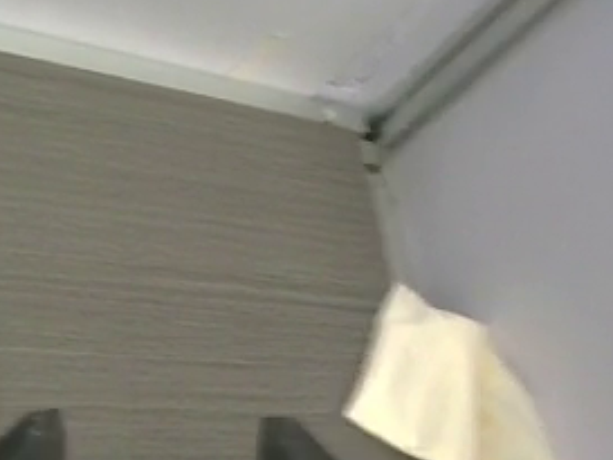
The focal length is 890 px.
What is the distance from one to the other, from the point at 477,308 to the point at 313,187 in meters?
0.146

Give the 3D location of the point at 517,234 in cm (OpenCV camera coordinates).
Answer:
(14.1, 0.5, 63.0)

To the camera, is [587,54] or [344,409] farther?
[587,54]

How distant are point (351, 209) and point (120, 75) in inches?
7.36

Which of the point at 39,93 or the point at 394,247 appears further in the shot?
the point at 394,247

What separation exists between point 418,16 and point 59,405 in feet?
1.227

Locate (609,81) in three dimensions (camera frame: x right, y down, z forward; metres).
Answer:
(0.184, -0.089, 0.589)

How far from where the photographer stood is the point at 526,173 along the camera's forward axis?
63.0 cm

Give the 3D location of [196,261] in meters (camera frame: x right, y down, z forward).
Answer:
(-0.068, 0.019, 0.541)

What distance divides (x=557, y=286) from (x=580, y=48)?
153 mm

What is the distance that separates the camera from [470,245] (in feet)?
2.173

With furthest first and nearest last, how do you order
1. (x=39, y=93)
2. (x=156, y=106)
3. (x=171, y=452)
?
1. (x=156, y=106)
2. (x=39, y=93)
3. (x=171, y=452)

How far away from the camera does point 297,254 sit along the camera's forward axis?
592mm

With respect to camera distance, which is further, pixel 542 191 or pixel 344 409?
pixel 542 191

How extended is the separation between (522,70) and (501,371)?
0.207 metres

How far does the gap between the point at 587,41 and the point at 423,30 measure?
11.3 cm

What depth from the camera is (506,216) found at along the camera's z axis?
639 millimetres

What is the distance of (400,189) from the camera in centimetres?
72.5

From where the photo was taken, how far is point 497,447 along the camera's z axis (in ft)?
1.881

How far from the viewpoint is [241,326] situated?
536 millimetres

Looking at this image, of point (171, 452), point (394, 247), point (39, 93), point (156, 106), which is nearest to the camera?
point (171, 452)

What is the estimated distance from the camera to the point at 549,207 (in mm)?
612

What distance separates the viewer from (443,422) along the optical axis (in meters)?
0.570
